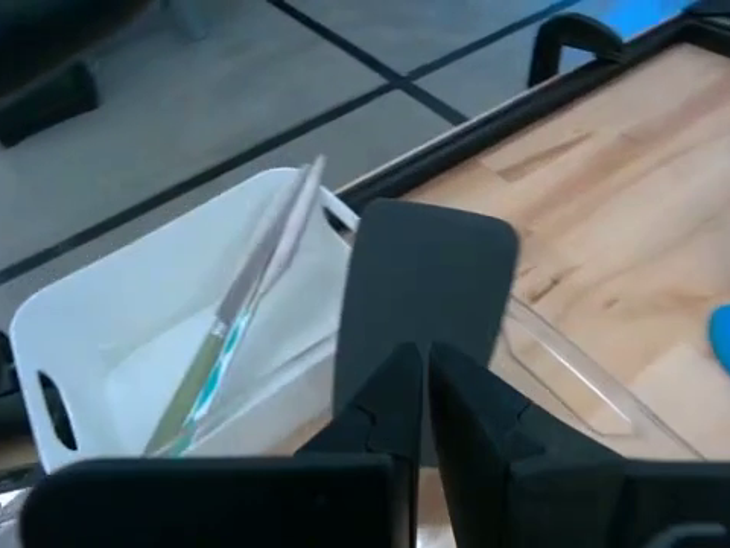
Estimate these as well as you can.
At what distance from the camera does the blade at (428, 274) appear, in inches? approximately 8.8 inches
At what distance from the camera does the metal utensil at (245, 311) appear, in inches? approximately 11.9 inches
At what distance from the camera does the spot at pixel (227, 52) appear, in inches? approximately 104.3 inches
At what distance from the camera does the spot at pixel (276, 194) appear, in inches? approximately 13.2 inches
At what distance from the camera does the spot at pixel (238, 90) appear, in inches? approximately 93.7 inches
